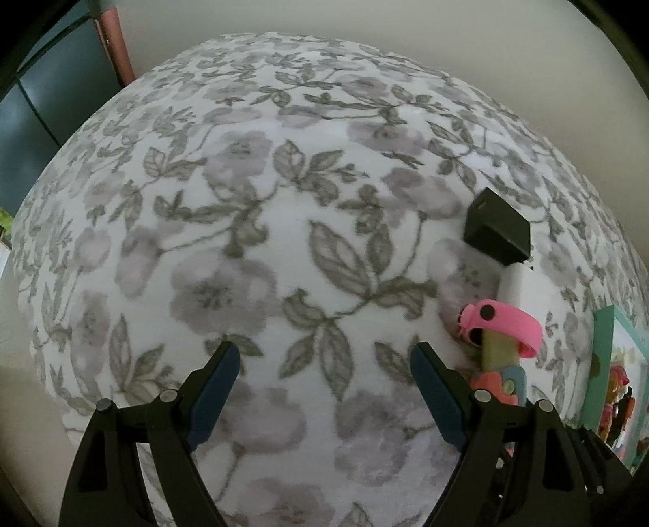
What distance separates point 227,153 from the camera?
0.187 m

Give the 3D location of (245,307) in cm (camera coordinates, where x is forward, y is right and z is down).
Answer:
(14.4, -4.7, 1.7)

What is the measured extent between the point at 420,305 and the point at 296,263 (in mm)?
83

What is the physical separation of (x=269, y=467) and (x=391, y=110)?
32.6 centimetres

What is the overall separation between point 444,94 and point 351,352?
0.355 metres

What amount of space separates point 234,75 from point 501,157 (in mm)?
367

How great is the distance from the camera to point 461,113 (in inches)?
9.10

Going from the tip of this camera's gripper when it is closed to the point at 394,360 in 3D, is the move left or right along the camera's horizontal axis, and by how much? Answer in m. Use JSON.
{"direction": "right", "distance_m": 0.042}

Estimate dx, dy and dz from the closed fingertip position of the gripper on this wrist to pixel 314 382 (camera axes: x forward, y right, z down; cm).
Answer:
(0.1, -0.5, 2.3)

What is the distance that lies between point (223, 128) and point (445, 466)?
335mm

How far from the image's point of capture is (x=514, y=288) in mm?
129

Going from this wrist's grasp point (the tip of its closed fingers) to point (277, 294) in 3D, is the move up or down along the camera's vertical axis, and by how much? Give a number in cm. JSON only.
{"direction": "up", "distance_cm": 2.5}

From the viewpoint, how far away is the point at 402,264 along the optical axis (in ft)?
0.514

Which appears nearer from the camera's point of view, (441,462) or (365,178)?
(441,462)

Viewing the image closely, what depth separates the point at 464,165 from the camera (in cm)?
19.2

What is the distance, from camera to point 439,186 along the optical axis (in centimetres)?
18.1

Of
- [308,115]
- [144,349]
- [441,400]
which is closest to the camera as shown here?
[441,400]

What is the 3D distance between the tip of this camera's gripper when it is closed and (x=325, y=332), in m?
0.011

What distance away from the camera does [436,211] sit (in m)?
0.173

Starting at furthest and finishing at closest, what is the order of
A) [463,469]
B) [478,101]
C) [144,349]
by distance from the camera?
[478,101] → [144,349] → [463,469]

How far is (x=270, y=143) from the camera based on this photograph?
19.0cm

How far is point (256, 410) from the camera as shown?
12.4cm

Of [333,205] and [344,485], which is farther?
[333,205]

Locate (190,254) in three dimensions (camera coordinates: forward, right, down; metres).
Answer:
(0.153, -0.091, -0.017)

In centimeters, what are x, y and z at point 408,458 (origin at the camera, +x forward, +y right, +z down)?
(11.5, 5.1, 10.8)

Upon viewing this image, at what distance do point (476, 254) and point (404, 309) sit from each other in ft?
0.250

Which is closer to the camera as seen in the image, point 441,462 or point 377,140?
point 441,462
